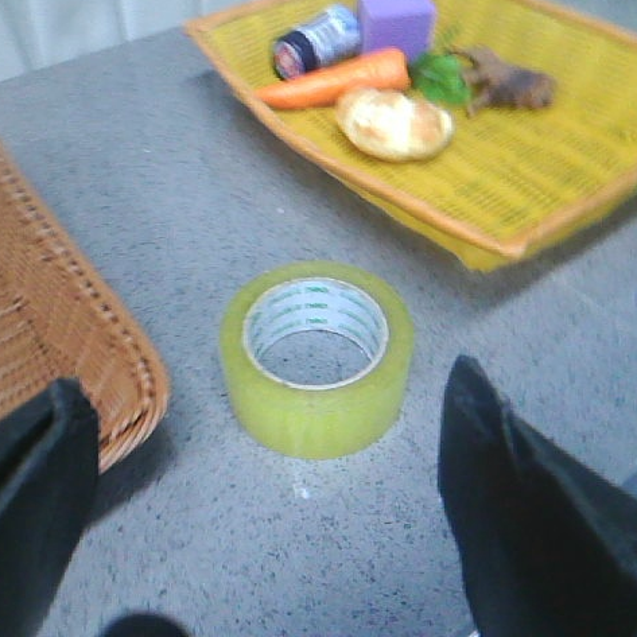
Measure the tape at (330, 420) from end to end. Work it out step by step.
Real span ≈ 11.8 cm
Edges: (316, 261), (316, 458)
Apparent span = 458 - 261 = 197 px
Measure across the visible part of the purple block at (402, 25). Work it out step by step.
Real span ≈ 6.5 cm
Edges: (360, 25), (432, 25)
Apparent span = 432 - 360 = 72 px
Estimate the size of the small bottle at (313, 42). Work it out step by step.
Real span ≈ 8.4 cm
Edges: (274, 59), (357, 24)
Apparent span = sqrt((357 - 274)^2 + (59 - 24)^2) = 90 px
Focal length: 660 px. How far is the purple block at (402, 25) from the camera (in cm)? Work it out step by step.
Depth = focal length * real span / apparent span = 660 * 6.5 / 72 = 59.6 cm
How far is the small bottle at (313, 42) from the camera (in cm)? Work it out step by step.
Depth = focal length * real span / apparent span = 660 * 8.4 / 90 = 61.6 cm
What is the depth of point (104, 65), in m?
0.685
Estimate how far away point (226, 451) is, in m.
0.376
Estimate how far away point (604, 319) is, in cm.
42.9
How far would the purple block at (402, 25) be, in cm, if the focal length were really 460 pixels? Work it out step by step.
Depth = focal length * real span / apparent span = 460 * 6.5 / 72 = 41.5 cm
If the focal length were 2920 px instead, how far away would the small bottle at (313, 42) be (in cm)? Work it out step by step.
Depth = focal length * real span / apparent span = 2920 * 8.4 / 90 = 272.5 cm
